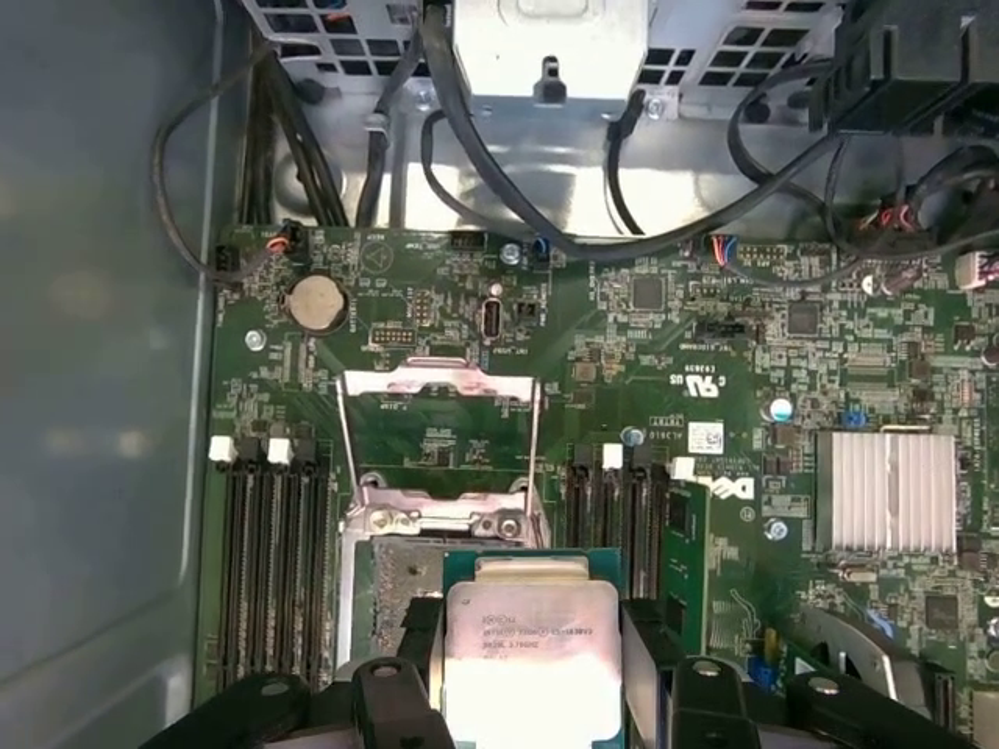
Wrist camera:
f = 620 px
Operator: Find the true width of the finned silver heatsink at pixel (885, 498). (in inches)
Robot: roughly 1.8 in
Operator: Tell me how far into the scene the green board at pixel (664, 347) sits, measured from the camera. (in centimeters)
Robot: roughly 23.0 cm
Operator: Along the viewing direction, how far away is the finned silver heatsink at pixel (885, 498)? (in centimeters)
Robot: roughly 21.5 cm
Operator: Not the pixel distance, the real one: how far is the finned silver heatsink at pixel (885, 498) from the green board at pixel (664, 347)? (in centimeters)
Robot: roughly 9.3 cm
